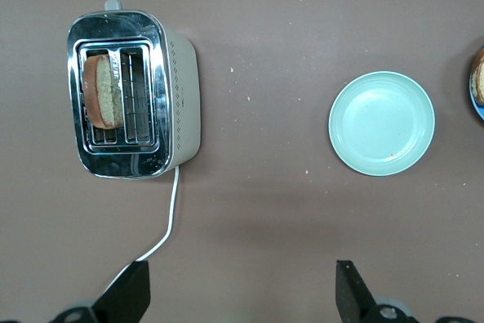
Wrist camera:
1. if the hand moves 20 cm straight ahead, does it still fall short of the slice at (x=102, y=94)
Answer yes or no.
yes
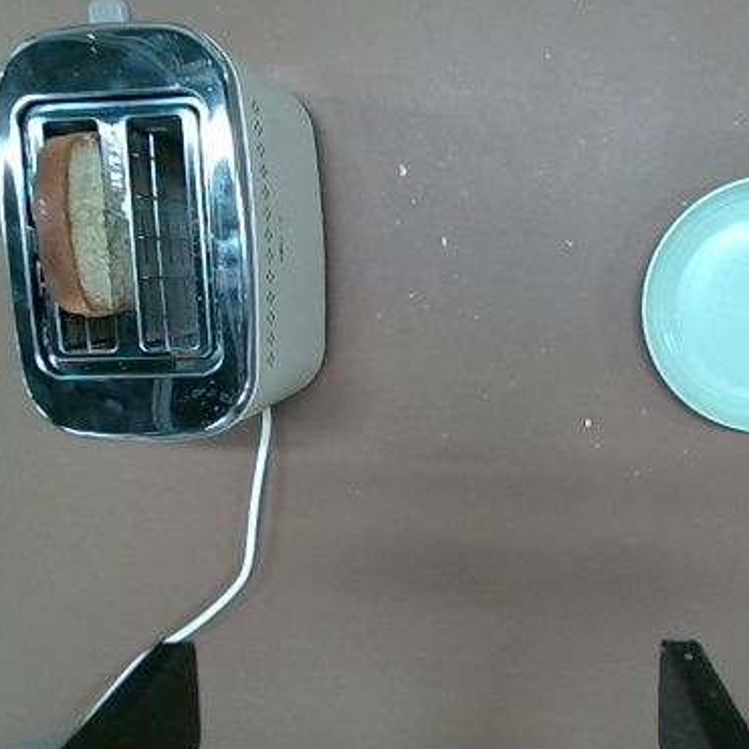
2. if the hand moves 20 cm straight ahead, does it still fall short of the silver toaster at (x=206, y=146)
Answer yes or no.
yes
